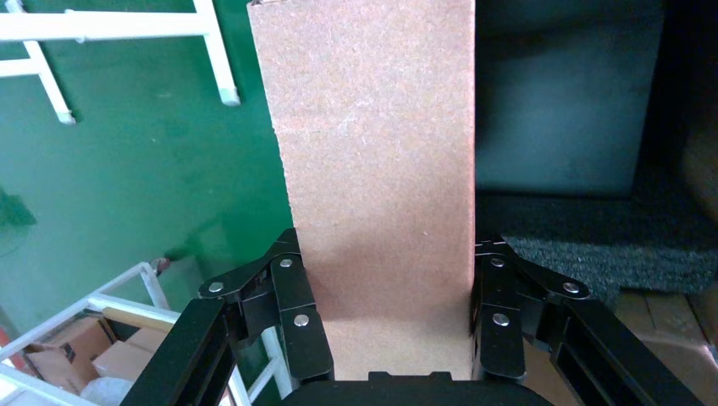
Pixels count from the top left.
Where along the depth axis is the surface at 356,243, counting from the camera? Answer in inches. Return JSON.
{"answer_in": 4.7}

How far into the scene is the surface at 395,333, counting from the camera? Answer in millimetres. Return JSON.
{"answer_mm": 131}

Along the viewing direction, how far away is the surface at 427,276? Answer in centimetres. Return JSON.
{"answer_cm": 12.0}

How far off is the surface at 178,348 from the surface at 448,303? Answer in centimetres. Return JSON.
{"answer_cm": 8.1}

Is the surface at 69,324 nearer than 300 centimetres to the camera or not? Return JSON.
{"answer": true}

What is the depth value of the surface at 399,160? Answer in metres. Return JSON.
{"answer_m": 0.106}

